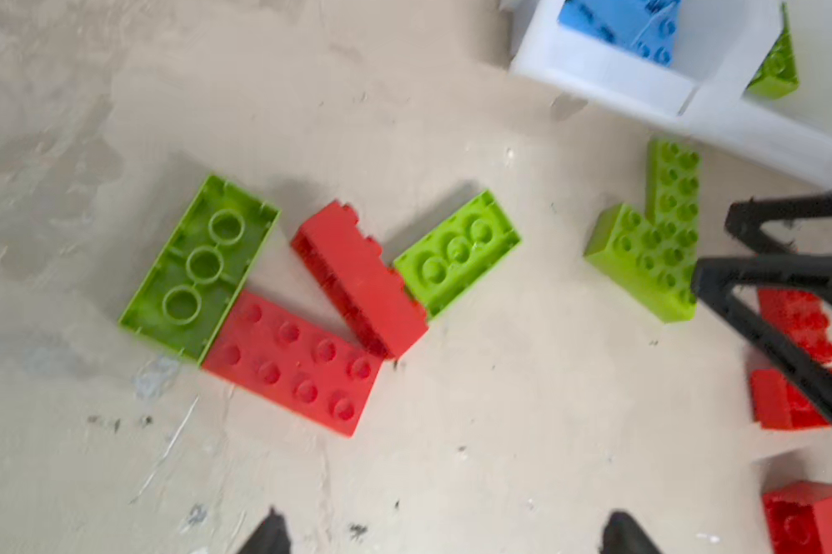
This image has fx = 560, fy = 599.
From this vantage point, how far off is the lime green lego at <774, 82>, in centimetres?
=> Approx. 37.8 centimetres.
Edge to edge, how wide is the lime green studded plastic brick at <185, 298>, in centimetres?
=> Approx. 3.2 centimetres.
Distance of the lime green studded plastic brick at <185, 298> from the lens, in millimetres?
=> Approx. 211 millimetres.
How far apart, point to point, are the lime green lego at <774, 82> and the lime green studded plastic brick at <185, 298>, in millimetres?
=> Approx. 379 millimetres.
